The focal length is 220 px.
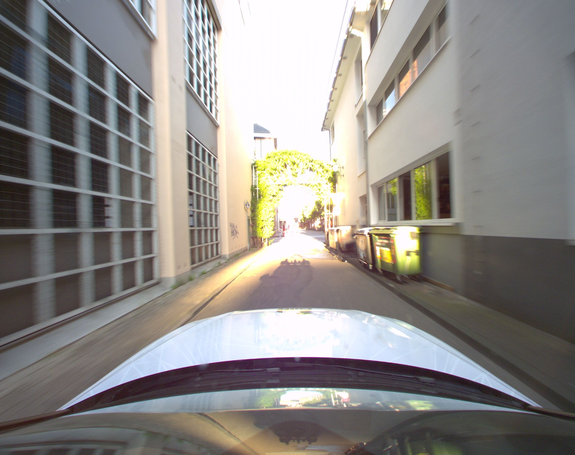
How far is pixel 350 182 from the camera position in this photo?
11934mm

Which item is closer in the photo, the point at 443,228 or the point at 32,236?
the point at 32,236

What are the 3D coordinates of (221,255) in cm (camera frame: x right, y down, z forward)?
(-313, 128, 965)

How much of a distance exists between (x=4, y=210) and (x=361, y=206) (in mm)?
10445

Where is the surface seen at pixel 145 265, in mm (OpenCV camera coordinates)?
(-3285, 873, 4830)

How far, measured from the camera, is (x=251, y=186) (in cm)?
1552

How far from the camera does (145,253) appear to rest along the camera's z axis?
4.89m

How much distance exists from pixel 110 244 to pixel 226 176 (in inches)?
248

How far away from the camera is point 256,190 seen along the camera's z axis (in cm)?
1585

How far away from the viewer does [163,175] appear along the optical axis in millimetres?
5200

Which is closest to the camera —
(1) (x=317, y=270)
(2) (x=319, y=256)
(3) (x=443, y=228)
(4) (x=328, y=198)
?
(3) (x=443, y=228)

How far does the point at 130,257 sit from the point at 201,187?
5722mm

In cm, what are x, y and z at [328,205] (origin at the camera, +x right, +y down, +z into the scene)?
(277, -154, 1594)

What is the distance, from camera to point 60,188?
302 centimetres

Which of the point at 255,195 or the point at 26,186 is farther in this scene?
the point at 255,195

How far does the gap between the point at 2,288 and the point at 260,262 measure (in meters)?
6.72

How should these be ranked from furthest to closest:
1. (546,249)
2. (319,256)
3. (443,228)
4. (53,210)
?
(319,256) > (443,228) > (53,210) > (546,249)

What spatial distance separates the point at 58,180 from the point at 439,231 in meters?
6.70

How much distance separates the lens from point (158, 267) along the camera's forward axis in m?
5.18

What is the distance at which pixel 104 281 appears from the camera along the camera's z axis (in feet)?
12.3

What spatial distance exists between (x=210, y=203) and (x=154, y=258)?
4664mm

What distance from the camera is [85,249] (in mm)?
3383

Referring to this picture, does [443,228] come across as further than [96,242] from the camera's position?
Yes
